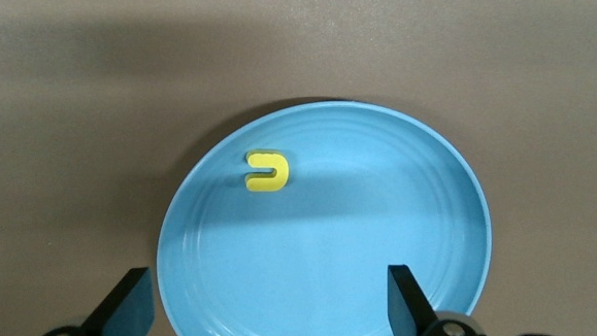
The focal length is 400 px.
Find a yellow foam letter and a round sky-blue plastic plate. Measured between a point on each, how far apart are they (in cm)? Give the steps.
Yellow foam letter: at (282, 171), depth: about 22.9 cm
Round sky-blue plastic plate: at (377, 228), depth: about 25.1 cm
Gap in the image plane: about 7.1 cm
Depth gap = 25.1 - 22.9 = 2.2 cm
Straight-line distance = sqrt(gap in the image plane^2 + depth gap^2) = sqrt(7.1^2 + 2.2^2) = 7.4 cm
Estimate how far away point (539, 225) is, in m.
0.27
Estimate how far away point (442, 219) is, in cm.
25.0
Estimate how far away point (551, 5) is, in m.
0.23
